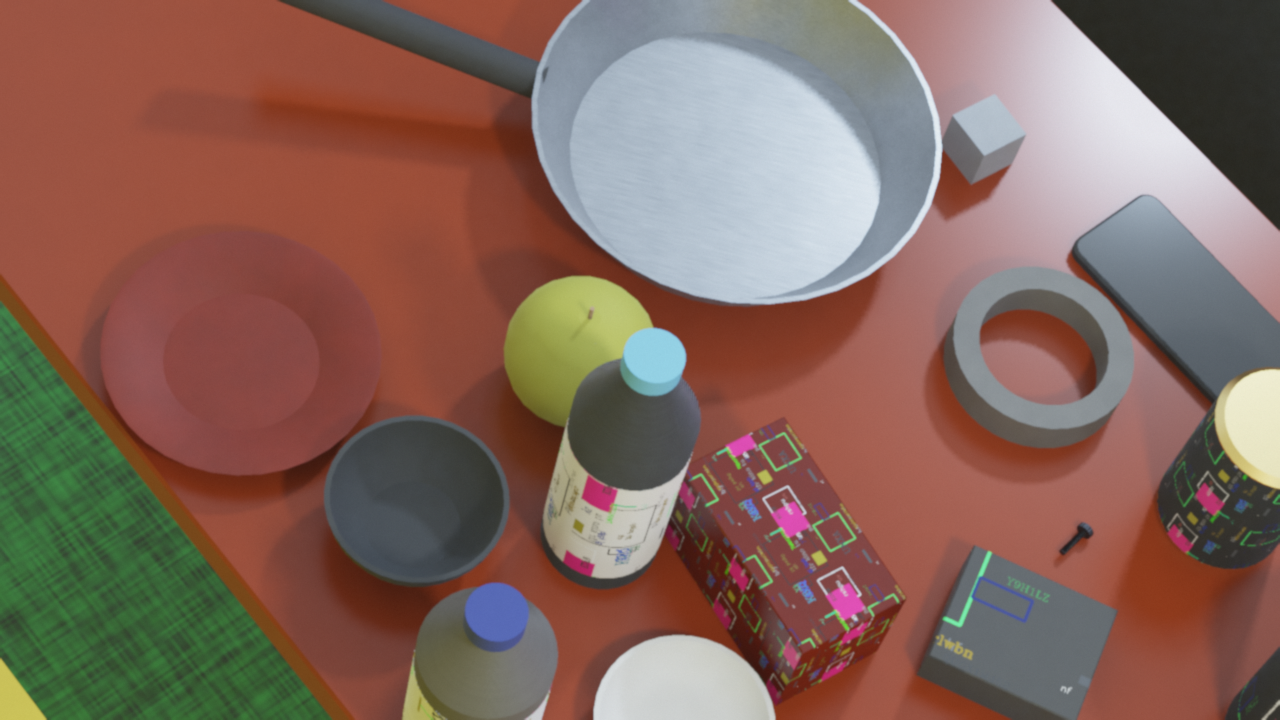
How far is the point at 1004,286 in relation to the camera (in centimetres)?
158.9

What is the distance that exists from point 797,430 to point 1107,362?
185 mm

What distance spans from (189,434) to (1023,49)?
57.6 centimetres

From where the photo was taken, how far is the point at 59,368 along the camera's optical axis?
5.005ft

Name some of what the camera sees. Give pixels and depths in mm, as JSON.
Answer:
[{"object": "can", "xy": [1229, 477], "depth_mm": 1469}, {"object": "bowl", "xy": [416, 500], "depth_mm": 1492}]

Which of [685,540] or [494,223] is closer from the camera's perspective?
[685,540]

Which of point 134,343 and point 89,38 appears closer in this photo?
point 134,343

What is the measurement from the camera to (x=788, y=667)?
142.9cm

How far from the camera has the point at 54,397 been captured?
2515mm

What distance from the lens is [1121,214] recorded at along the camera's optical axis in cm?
164.4

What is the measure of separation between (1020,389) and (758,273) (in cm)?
16.5

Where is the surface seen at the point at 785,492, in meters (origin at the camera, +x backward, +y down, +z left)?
(-1.448, 0.070, -0.076)

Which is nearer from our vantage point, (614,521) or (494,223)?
(614,521)

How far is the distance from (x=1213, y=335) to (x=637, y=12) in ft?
1.278

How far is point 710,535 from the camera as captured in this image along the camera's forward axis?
144.8 cm

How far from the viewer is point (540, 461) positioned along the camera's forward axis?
151.9cm

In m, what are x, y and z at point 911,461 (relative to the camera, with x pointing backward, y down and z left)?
(-1.552, 0.057, -0.153)

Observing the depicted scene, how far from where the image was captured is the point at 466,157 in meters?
1.607
